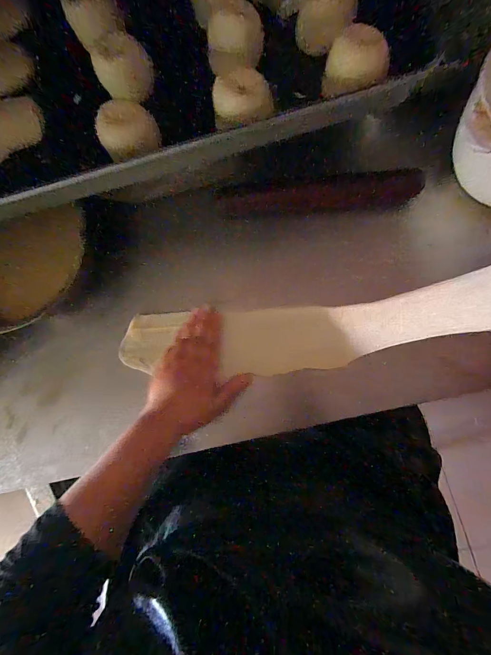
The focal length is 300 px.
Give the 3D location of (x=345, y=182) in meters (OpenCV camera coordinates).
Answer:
(0.130, -0.190, 0.390)

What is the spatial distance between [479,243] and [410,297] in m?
0.17

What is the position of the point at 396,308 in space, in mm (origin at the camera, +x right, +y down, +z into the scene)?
(173, -22, 343)

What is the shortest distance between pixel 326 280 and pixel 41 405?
45.1 centimetres

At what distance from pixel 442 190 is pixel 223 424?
0.41 meters

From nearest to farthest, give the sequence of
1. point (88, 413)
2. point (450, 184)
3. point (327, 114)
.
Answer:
point (327, 114)
point (450, 184)
point (88, 413)

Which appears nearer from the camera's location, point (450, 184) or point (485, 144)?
point (485, 144)

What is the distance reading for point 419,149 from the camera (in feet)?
1.20

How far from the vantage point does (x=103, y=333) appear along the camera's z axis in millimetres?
441

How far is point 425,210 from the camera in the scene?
1.310ft

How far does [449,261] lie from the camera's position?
41.8cm

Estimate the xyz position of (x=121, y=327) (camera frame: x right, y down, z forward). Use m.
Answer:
(-0.183, 0.000, 0.441)

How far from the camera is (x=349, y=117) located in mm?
354

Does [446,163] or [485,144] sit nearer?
[485,144]

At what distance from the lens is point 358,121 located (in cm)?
35.6

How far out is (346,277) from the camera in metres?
0.43

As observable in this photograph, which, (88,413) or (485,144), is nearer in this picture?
(485,144)

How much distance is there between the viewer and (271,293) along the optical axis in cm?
41.8

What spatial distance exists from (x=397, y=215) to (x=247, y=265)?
0.21m

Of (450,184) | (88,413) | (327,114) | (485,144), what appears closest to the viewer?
(485,144)

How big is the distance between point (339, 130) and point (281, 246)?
15.0 cm

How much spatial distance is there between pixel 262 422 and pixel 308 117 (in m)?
0.37

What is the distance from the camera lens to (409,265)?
0.42m
